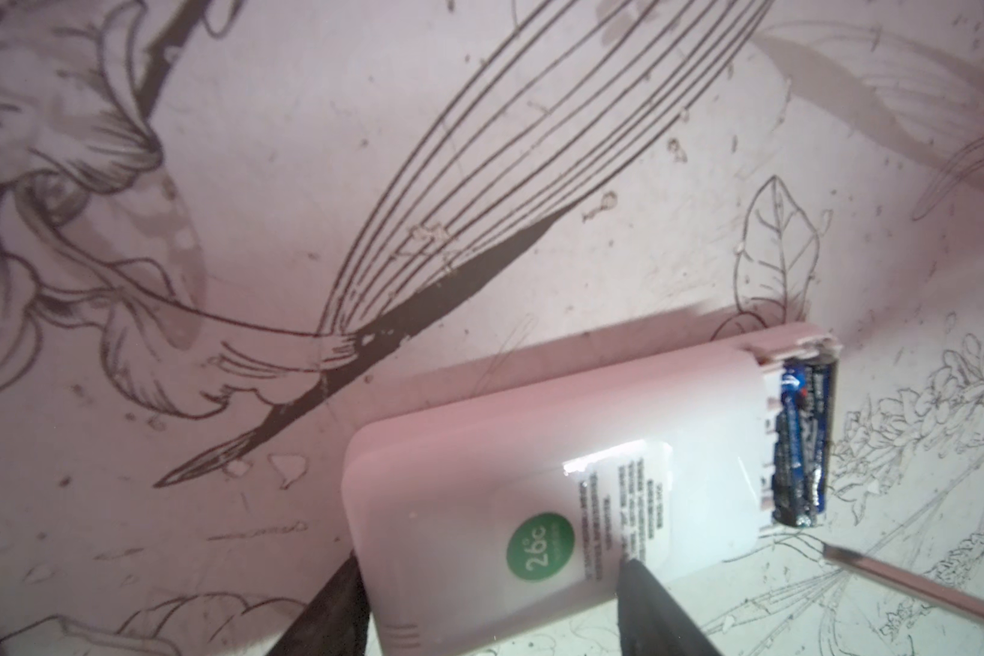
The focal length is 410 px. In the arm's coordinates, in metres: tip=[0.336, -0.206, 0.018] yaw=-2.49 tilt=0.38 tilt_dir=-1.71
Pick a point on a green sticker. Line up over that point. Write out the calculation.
Green sticker: pixel (540, 546)
Spot straight below the gripper: (488, 586)
Gap right in the image ≈ 0.009 m
Gap up in the image ≈ 0.013 m
Image right, in the arm's axes = (cos(yaw), sin(yaw)) = (cos(-2.49), sin(-2.49)) = (-0.795, -0.606)
Image up, in the arm's axes = (-sin(yaw), cos(yaw)) = (0.606, -0.795)
Move = gap right * image right + gap up * image up = 0.009 * (-0.795, -0.606) + 0.013 * (0.606, -0.795) = (0.001, -0.016) m
Target = tip + move = (0.336, -0.206) + (0.001, -0.016) = (0.337, -0.222) m
Length of the move = sqrt(0.001^2 + (-0.016)^2) = 0.016 m
Lined up before the move (within 0.02 m)? 0.016 < 0.02, so yes
